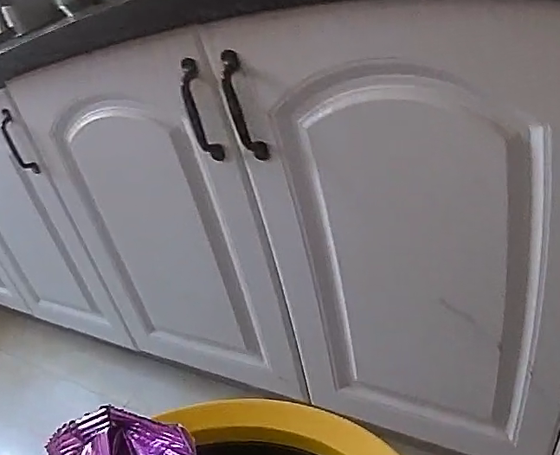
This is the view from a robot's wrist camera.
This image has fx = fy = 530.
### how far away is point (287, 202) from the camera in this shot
61.6 cm

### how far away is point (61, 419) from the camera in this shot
104.8 cm

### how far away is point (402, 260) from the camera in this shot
57.5 cm

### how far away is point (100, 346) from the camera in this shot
123.0 cm

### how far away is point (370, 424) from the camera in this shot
78.9 cm

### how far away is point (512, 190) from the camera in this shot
46.0 cm

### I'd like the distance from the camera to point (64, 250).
96.1 cm

